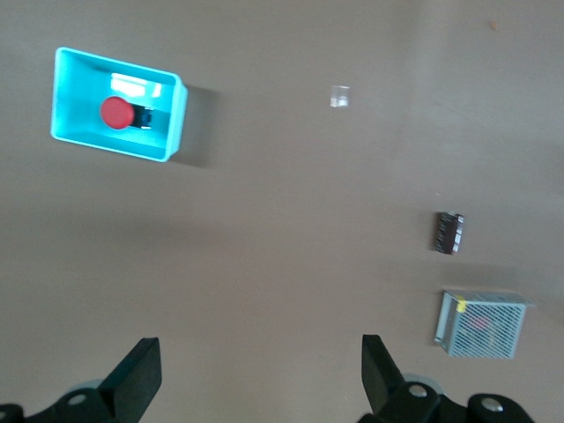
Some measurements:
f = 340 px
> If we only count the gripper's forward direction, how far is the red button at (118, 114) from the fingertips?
approximately 26.1 centimetres
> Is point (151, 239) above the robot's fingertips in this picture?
yes
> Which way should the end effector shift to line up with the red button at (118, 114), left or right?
left
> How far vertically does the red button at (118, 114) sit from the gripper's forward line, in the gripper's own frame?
up: 16.2 centimetres
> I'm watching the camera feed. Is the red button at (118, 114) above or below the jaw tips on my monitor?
above
